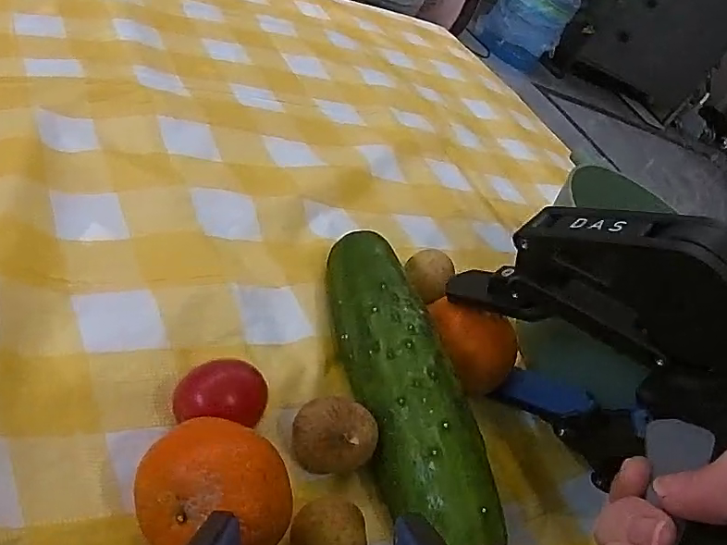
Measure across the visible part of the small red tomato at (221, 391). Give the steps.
True size ≈ 3.0 cm
Endpoints: (173, 388), (268, 395)
Size in the image = √((268 - 173)² + (395 - 388)²) = 95 px
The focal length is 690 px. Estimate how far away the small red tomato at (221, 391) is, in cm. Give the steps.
Distance = focal length · true size / size in the image = 690 · 3.0 / 95 = 21.8 cm
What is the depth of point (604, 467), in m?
0.26
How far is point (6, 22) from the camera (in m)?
0.32
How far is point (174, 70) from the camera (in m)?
0.36
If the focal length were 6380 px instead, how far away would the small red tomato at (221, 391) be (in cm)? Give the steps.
Distance = focal length · true size / size in the image = 6380 · 3.0 / 95 = 201.5 cm
